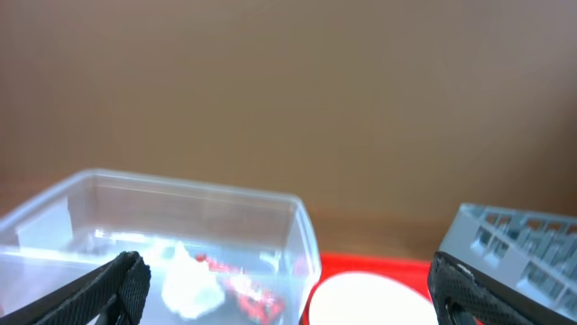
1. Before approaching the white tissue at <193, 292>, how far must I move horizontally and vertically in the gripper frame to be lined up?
Move the gripper 9.2 cm left and 16.2 cm down.
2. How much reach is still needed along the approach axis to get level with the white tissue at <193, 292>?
Estimated 12.5 cm.
